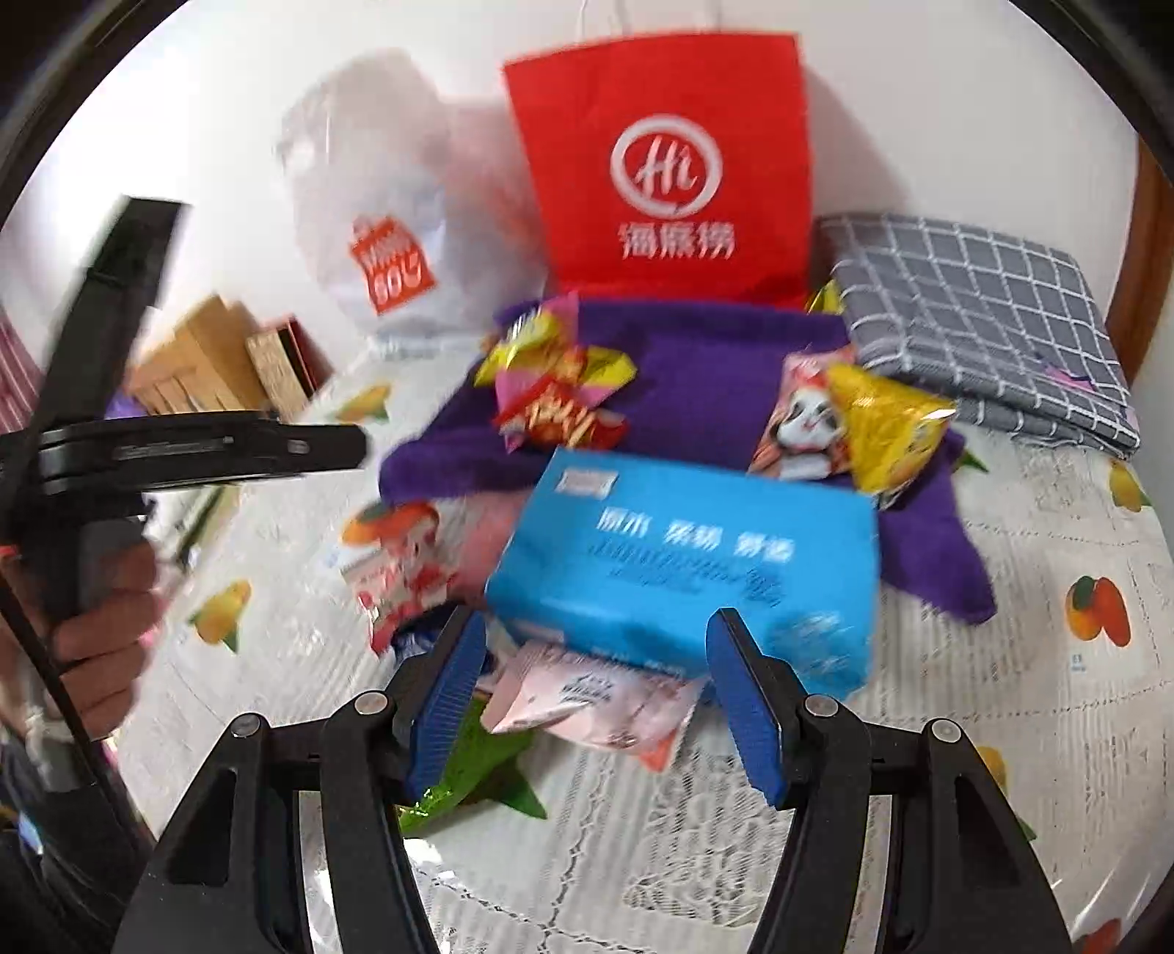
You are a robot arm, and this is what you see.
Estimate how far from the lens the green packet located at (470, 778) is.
About 160 millimeters.
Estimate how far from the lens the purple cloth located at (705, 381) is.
About 329 millimeters.
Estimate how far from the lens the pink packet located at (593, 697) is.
About 169 millimeters.
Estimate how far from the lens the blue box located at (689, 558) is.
About 169 millimeters.
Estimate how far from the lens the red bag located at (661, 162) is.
About 272 millimeters.
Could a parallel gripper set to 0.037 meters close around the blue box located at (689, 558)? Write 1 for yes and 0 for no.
0
